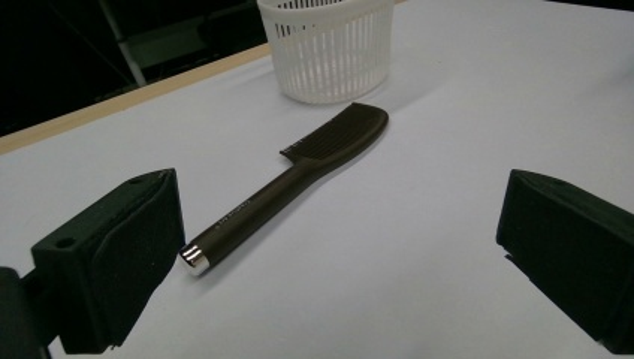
[request] What's nearer the camera in this picture, the surface at (278, 244) or the surface at (559, 69)? Tell me briefly.
[reply] Looks like the surface at (278, 244).
[request] What's the distance from my viewpoint to the surface at (337, 313) in inches? Tell me briefly.
[reply] The surface at (337, 313) sits about 6.4 inches away.
[request] I need to know which is nearer the camera, the surface at (556, 54) or the surface at (319, 38). Tell me briefly.
[reply] The surface at (319, 38) is the nearer one.
[request] Find the distance between the surface at (208, 148) and the camera. Measure in inches. Tell me briefly.
[reply] About 11.2 inches.
[request] Let me know the depth of the surface at (130, 190). Measure in inches. Tell me briefly.
[reply] 3.1 inches from the camera.
[request] Can you estimate how far the surface at (337, 313) is from the surface at (556, 54) in inches? Tell me briefly.
[reply] Around 15.4 inches.
[request] how far the surface at (559, 69) from the surface at (208, 148)
Measure in inches. Tell me briefly.
[reply] Looks like 14.4 inches.
